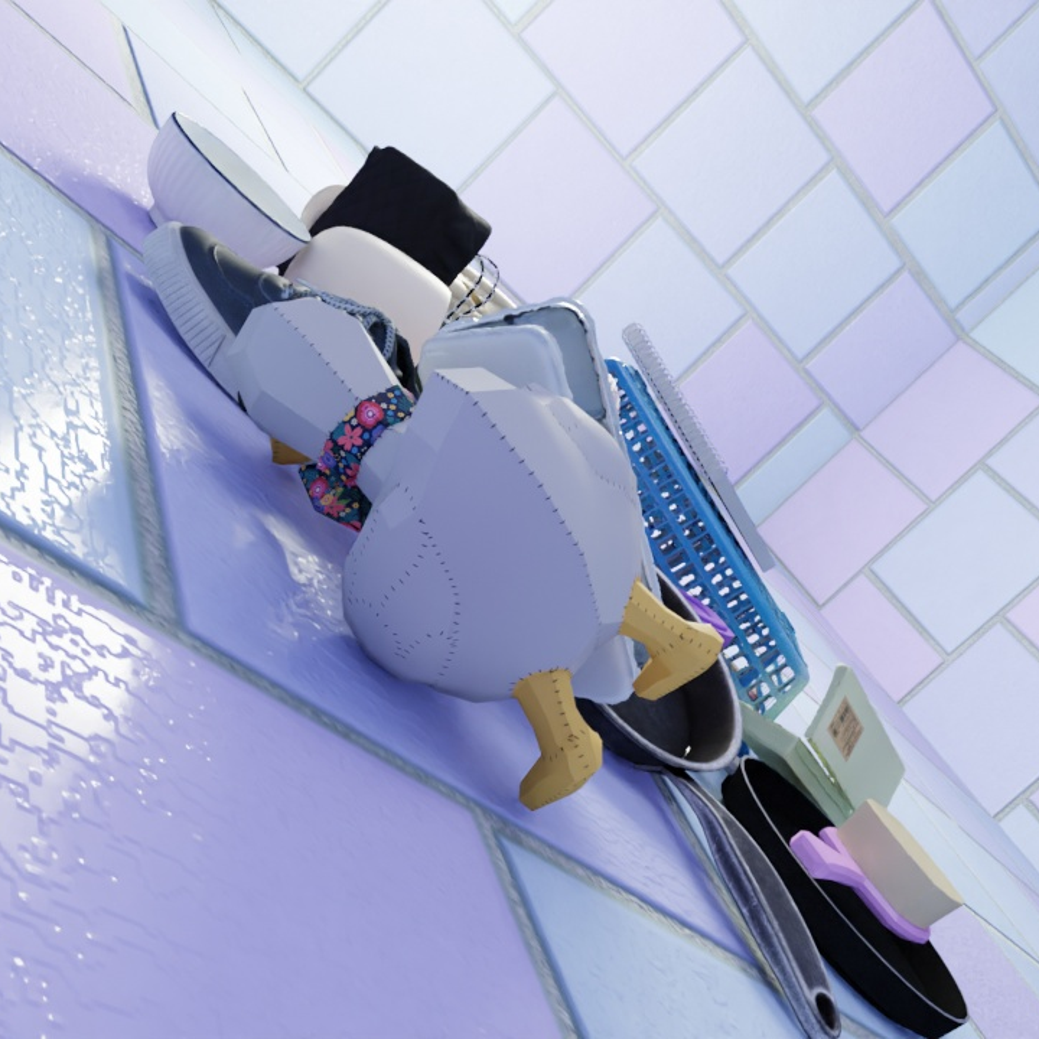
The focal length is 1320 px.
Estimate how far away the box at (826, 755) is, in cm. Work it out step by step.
Opposite edges: (744, 704), (888, 804)
Physical size ≈ 13.9 cm
Apparent size = √((888 - 744)² + (804 - 704)²) = 175 px
Depth = focal length × physical size / apparent size = 1320 × 13.9 / 175 = 104.8 cm
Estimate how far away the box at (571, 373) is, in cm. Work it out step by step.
Opposite edges: (437, 333), (630, 693)
Physical size ≈ 21.8 cm
Apparent size = √((630 - 437)² + (693 - 333)²) = 408 px
Depth = focal length × physical size / apparent size = 1320 × 21.8 / 408 = 70.5 cm
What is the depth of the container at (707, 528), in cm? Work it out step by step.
Opposite edges: (605, 363), (805, 685)
Physical size ≈ 33.2 cm
Apparent size = √((805 - 605)² + (685 - 363)²) = 379 px
Depth = focal length × physical size / apparent size = 1320 × 33.2 / 379 = 115.6 cm
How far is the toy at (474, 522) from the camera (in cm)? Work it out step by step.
Opposite edges: (299, 298), (561, 800)
Physical size ≈ 25.2 cm
Apparent size = √((561 - 299)² + (800 - 298)²) = 566 px
Depth = focal length × physical size / apparent size = 1320 × 25.2 / 566 = 58.8 cm
